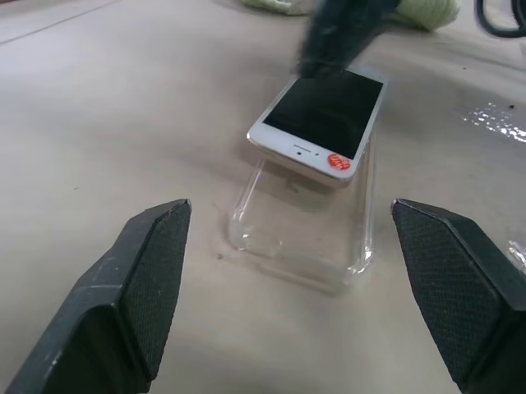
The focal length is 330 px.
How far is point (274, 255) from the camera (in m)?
0.131
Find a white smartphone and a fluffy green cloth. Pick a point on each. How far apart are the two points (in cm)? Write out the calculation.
White smartphone: at (315, 129), depth ≈ 16.7 cm
Fluffy green cloth: at (430, 16), depth ≈ 31.9 cm
Offset across the image ≈ 20.2 cm
Depth offset = 31.9 - 16.7 = 15.2 cm
Straight-line distance = √(offset across the image² + depth offset²) = √(20.2² + 15.2²) = 25.3 cm
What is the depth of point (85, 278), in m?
0.060
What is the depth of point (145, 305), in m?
0.065
